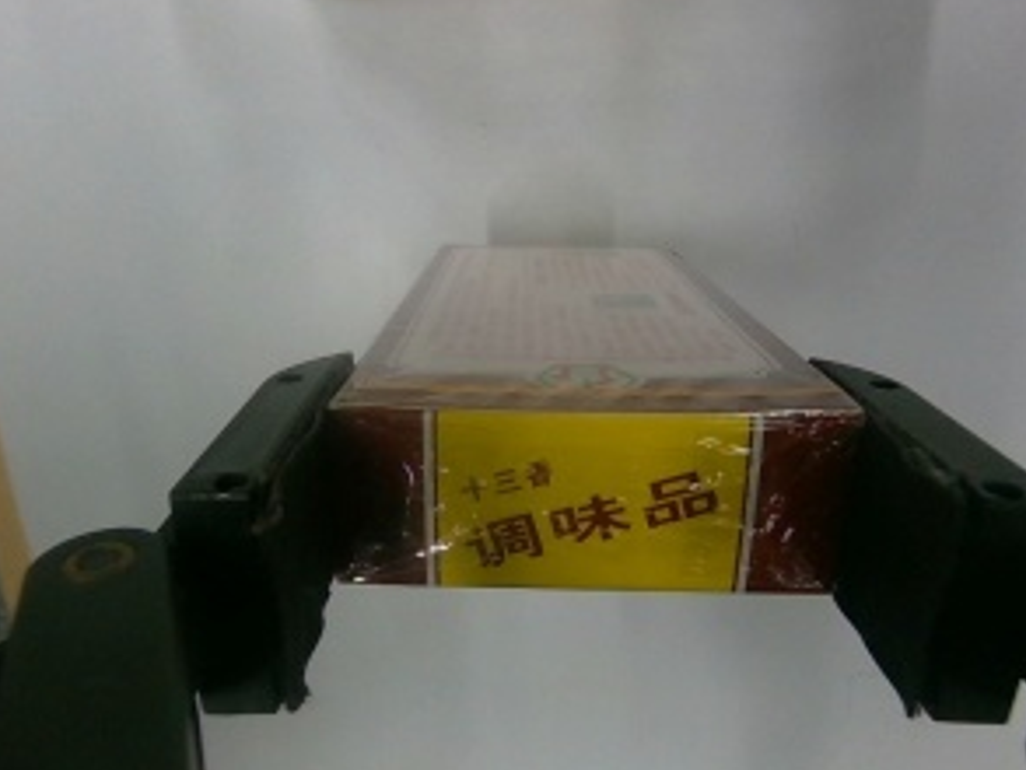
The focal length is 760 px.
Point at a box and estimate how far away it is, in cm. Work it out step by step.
Location: (597, 439)
Edge pixels: (330, 412), (859, 424)
Span in the image = sqrt((859 - 330)**2 + (424 - 412)**2) = 529 px
True span ~ 5.6 cm
Depth = focal length * true span / span in the image = 760 * 5.6 / 529 = 8.0 cm
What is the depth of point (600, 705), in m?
0.273
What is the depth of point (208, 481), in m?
0.070
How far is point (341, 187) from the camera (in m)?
0.225
